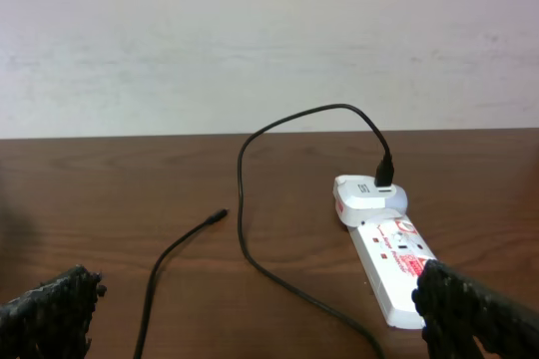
> State whether the white adapter appears left or right of the gripper.
Right
> State whether the black plug at (385, 168) appears left or right of the gripper.
Right
> How far forward, along the gripper's axis, is the black plug at (385, 168) from the tips of the jaws (centimeters)?
~23.7 cm
> How far must the jaws travel forward to reach the level of the white adapter (centimeters)?
~17.9 cm
